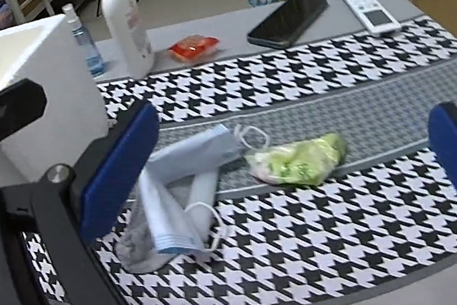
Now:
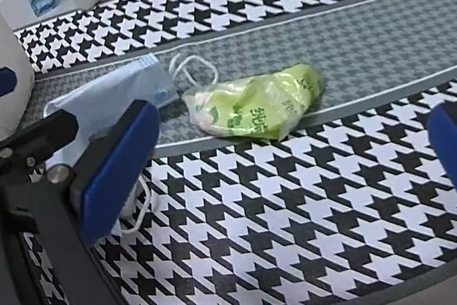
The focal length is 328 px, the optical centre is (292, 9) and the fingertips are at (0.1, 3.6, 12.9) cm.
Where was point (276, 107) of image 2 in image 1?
[316, 163]
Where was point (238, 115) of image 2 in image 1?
[288, 168]
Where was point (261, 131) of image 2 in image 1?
[305, 179]
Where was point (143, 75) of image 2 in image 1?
[216, 140]
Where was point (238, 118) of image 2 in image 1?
[288, 170]
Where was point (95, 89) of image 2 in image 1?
[179, 149]
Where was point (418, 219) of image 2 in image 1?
[415, 234]
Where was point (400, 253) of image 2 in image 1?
[403, 256]
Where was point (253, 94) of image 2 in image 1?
[298, 154]
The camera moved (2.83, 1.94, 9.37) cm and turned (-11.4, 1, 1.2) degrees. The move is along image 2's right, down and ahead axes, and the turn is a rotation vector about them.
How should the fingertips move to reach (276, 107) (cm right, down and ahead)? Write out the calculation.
Match in image 1: (316, 163)
Lens distortion: too large to triangulate
Estimated depth ≈ 19.6 cm
Right of the camera ≈ -1.0 cm
Down from the camera ≈ 6.0 cm
From the fingertips = (right, down, depth) − fingertips = (-1.0, 6.0, 19.6) − (0.1, 3.6, 12.9) = (-1.1, 2.4, 6.7) cm
Between the fingers? no
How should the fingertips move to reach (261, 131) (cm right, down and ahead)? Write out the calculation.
Match in image 1: (305, 179)
Lens distortion: too large to triangulate
Estimated depth ≈ 19.2 cm
Right of the camera ≈ -1.9 cm
Down from the camera ≈ 7.5 cm
From the fingertips = (right, down, depth) − fingertips = (-1.9, 7.5, 19.2) − (0.1, 3.6, 12.9) = (-2.0, 3.9, 6.3) cm
Between the fingers? no
